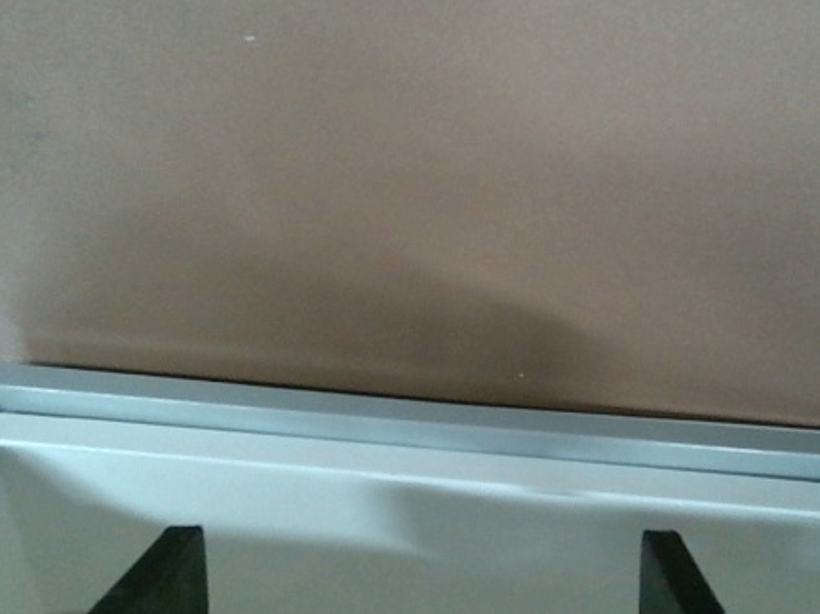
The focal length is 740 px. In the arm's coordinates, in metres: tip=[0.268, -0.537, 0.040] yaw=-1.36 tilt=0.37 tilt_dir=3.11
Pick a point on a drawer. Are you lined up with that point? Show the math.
Drawer: at (467, 483)
Going straight down, the gripper lands at: (436, 503)
Offset right in the image ≈ 0.007 m
Offset up in the image ≈ 0.006 m
Image right, in the arm's axes = (cos(yaw), sin(yaw)) = (cos(-1.36), sin(-1.36)) = (0.209, -0.978)
Image up, in the arm's axes = (-sin(yaw), cos(yaw)) = (0.978, 0.209)
Move = offset right × image right + offset up × image up = 0.007 × (0.209, -0.978) + 0.006 × (0.978, 0.209) = (0.007, -0.006) m
New position = tip + move = (0.268, -0.537) + (0.007, -0.006) = (0.275, -0.543) m
Length of the move = √(0.007² + (-0.006)²) = 0.009 m
Lined up (within 0.02 m)? 0.009 < 0.02, so yes
